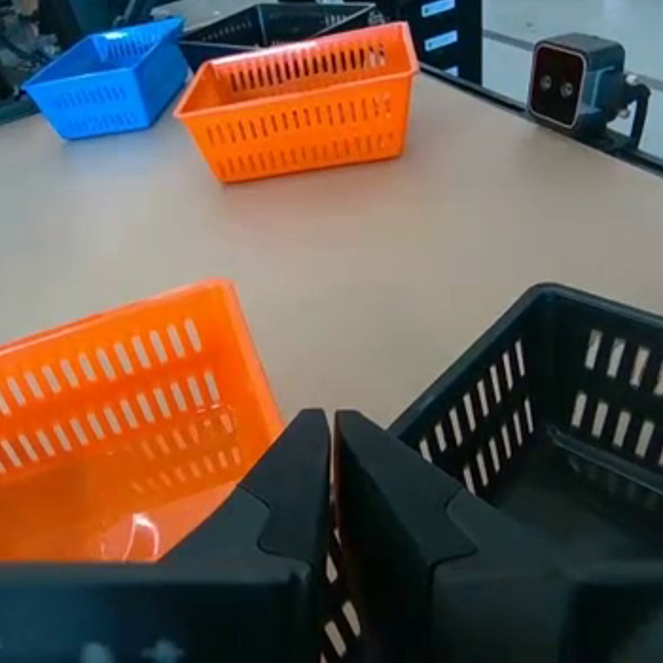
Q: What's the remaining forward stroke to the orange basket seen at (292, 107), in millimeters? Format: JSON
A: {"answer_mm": 290}
